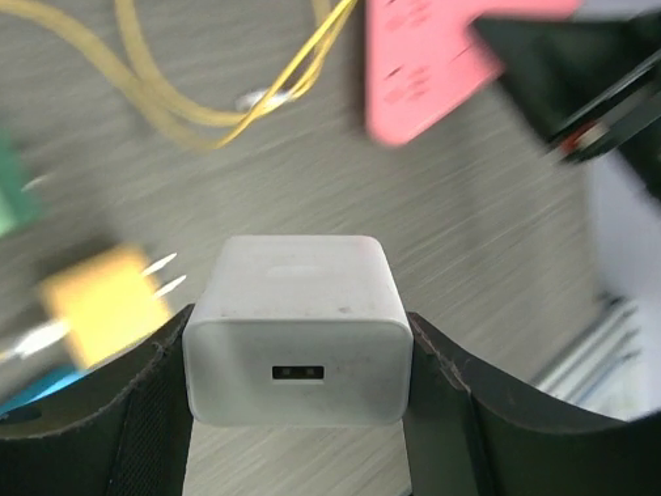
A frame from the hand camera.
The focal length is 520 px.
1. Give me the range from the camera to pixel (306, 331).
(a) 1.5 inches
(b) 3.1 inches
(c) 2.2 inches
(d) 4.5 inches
d
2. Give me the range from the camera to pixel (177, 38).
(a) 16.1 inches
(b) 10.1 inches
b
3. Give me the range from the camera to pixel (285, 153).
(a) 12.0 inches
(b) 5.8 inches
a
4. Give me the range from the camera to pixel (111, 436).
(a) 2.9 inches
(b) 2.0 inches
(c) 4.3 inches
a
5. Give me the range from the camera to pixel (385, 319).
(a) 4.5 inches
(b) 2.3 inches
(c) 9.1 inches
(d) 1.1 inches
a
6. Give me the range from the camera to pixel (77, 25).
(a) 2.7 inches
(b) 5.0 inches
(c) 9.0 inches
c
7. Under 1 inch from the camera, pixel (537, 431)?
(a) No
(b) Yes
a
